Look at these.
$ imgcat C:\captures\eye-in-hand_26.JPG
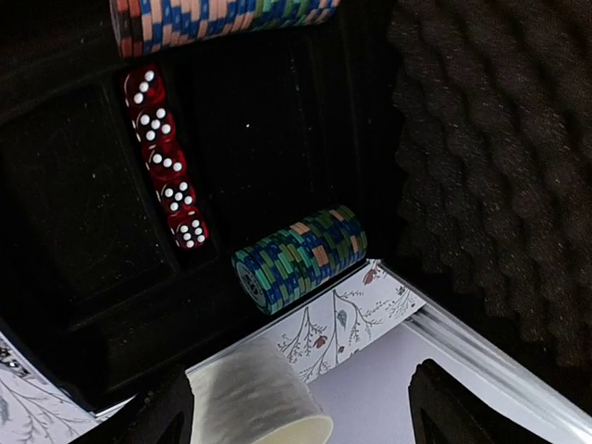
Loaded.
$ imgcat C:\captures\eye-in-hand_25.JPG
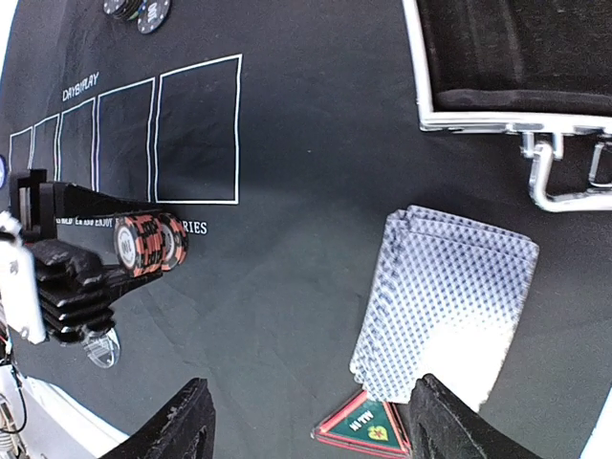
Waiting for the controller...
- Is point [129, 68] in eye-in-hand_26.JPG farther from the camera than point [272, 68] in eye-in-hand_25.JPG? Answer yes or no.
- no
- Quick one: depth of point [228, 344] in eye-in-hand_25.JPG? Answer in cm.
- 20.8 centimeters
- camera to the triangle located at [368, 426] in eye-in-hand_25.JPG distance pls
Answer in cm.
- 17.6 centimeters
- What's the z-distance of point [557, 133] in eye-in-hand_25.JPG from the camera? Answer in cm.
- 10.7 centimeters
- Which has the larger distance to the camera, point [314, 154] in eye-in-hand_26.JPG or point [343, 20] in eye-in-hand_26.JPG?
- point [314, 154] in eye-in-hand_26.JPG
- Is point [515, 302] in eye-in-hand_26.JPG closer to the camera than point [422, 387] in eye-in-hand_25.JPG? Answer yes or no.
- no
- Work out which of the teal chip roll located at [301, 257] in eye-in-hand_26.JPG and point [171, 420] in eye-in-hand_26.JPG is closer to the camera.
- point [171, 420] in eye-in-hand_26.JPG
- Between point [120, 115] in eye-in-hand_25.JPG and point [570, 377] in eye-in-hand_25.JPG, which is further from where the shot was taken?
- point [120, 115] in eye-in-hand_25.JPG
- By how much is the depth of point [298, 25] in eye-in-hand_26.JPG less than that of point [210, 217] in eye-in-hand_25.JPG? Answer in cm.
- 8.1 centimeters
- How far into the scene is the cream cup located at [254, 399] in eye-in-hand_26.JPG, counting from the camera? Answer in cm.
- 14.2 centimeters
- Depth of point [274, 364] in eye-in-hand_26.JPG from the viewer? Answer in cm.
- 17.2 centimeters
